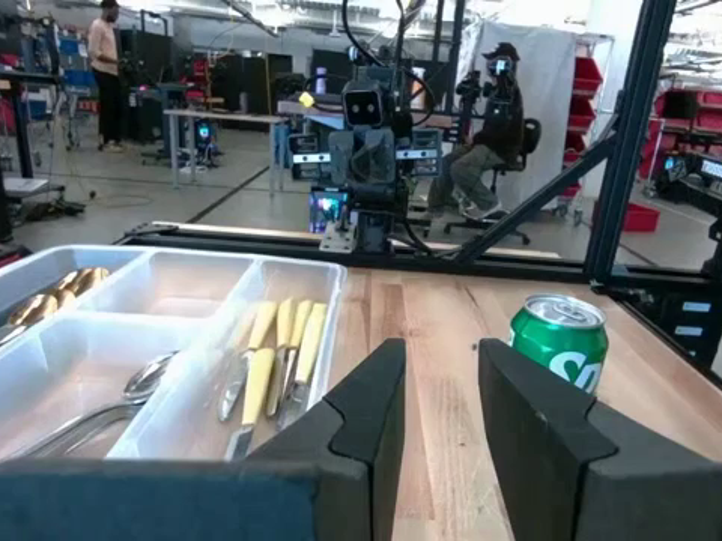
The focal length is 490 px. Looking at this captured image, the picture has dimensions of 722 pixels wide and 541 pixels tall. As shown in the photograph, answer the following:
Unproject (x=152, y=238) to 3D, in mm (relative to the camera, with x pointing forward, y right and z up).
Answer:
(795, -326, 51)

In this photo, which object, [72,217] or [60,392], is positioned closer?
[60,392]

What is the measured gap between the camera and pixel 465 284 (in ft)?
2.27

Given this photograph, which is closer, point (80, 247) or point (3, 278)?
point (3, 278)

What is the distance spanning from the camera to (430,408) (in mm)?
400

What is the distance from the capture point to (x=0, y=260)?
1.82m

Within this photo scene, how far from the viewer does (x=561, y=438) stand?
62 mm

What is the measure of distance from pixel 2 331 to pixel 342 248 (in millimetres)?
433

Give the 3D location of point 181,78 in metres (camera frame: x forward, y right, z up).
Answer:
(5.081, -1.807, 1.943)

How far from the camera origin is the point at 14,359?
1.181 feet

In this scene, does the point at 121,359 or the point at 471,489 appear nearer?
the point at 471,489

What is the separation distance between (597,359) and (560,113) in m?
3.98

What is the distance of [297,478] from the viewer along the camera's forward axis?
34 millimetres

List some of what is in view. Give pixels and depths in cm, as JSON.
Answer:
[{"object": "knives", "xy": [260, 383], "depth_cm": 39.9}]

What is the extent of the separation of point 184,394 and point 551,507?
0.33 metres

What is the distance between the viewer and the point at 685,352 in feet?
1.71

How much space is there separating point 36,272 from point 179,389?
309mm

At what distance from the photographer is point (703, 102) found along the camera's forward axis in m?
4.27
